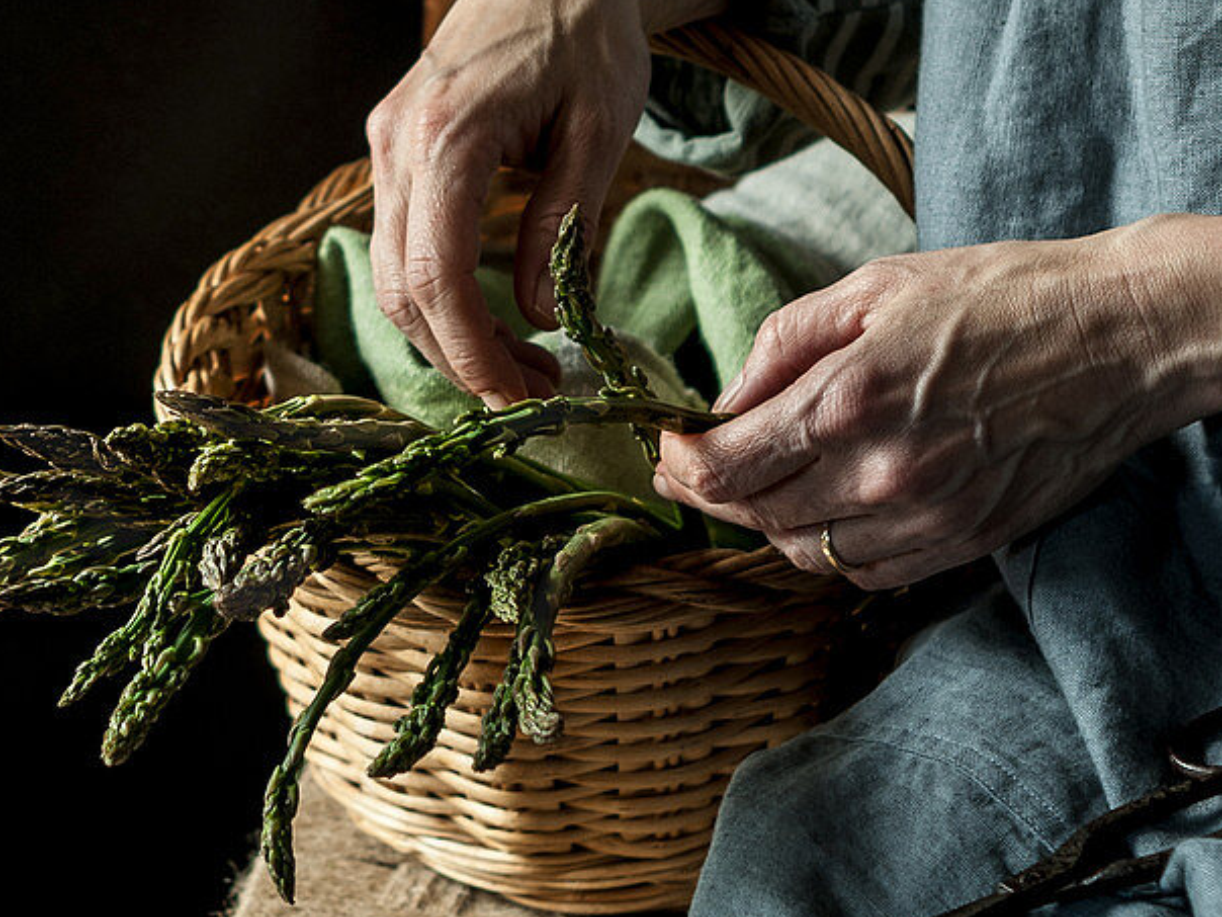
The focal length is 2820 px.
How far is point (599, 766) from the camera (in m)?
0.831
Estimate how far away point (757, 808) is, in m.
0.777
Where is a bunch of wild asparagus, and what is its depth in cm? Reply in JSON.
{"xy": [290, 517], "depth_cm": 77.9}
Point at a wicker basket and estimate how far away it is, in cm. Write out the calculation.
Location: (618, 634)
Edges: (496, 185), (612, 907)
Span in pixels = √((612 - 496)² + (907 - 185)²) = 731 px
Real span ≈ 22.0 cm
Depth = focal length · real span / span in pixels = 2820 · 22.0 / 731 = 84.9 cm
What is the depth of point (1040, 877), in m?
0.748
